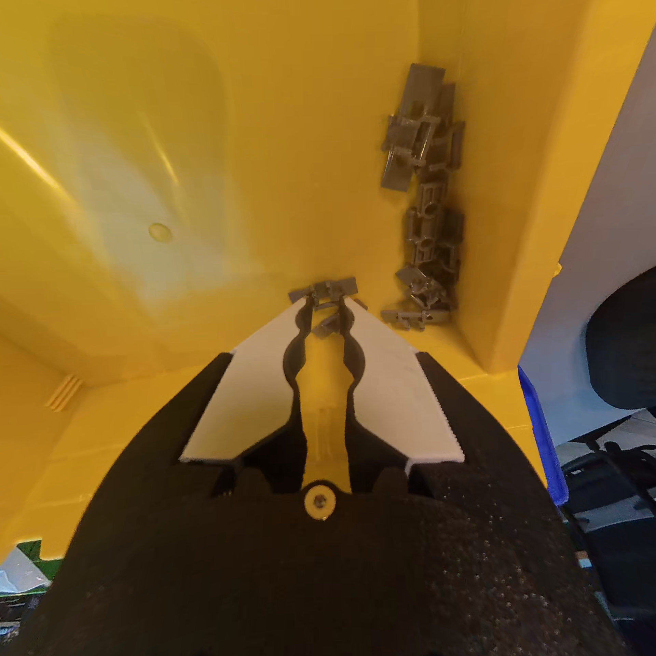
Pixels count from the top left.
The z-distance from the camera to the point at <244, 157> is 4.3 inches.
In camera coordinates, the point at <300, 633> has a depth of 1.5 inches.
Measured from the camera, the point at <104, 129> is 3.9 inches away.
Behind the point at <445, 189>, at a greater camera distance, sits the point at <13, 411>, by 1.8 inches.
The point at <62, 243> lies at roughly 5.0 inches from the camera.
From the viewpoint of this photo, the point at <472, 473> is 2.4 inches away.
The point at <300, 633> and the point at <104, 129> sit about 5.9 inches from each other.
